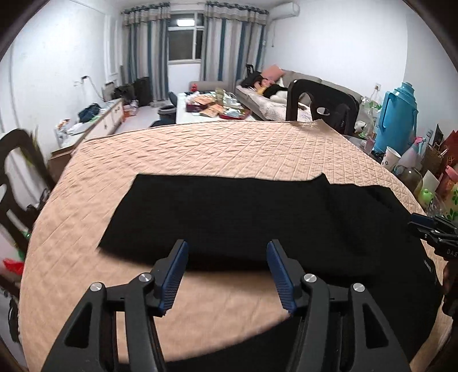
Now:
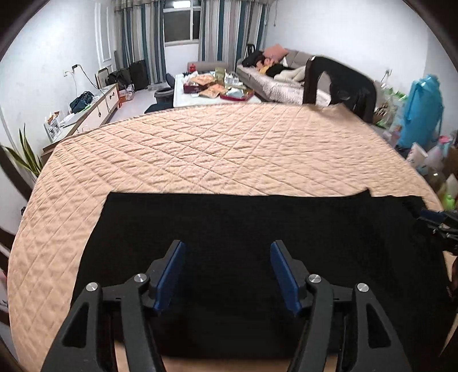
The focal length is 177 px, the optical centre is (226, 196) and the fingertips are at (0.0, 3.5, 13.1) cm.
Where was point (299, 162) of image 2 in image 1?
[272, 161]
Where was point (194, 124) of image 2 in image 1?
[197, 135]
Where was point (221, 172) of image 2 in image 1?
[215, 165]
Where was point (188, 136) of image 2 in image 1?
[193, 143]
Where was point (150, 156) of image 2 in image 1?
[166, 154]
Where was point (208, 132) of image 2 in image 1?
[208, 140]
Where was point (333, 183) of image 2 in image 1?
[298, 174]
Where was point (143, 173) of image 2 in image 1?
[161, 164]
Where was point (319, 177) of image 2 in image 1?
[287, 170]
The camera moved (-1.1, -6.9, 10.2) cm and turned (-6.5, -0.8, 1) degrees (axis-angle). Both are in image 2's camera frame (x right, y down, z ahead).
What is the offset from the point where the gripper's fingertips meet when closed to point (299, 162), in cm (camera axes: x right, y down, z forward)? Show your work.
In image 1: (272, 161)
Lens distortion: too large to triangulate
Depth by eye ≈ 26.5 cm
Right of the camera ≈ 11.9 cm
Down from the camera ≈ -5.5 cm
Offset = (right, down, depth) - fingertips = (11.9, -5.5, 26.5) - (0.0, 3.5, 13.1) = (11.9, -9.0, 13.4) cm
Would closing now pinch that exact spot? no
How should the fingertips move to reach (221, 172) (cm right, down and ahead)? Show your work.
In image 1: (215, 165)
Lens distortion: small
With the camera's turn undone = (215, 165) rotated by (6.5, 0.8, -1) degrees = (216, 144)
Disparity in y = 144 - 172 = -28 px
Pixels from centre = 144 - 196 = -52 px
Depth = (focal length · move down - pixels from centre · move ahead) / disparity = (177 · (-6.9) - (-52) · 10.2) / (-28) = (-1221.3 - (-530.4)) / (-28) = -690.9 / (-28) = 24.7 cm
Right of the camera = (x - centre x) · depth / focal length = (221 - 226) · 24.7 / 177 = -0.7 cm
Down from the camera = (y - centre y) · depth / focal length = (172 - 196) · 24.7 / 177 = -3.3 cm
Offset = (right, down, depth) - fingertips = (-0.7, -3.3, 24.7) - (0.0, 3.5, 13.1) = (-0.7, -6.8, 11.6) cm
Would closing now pinch that exact spot? no
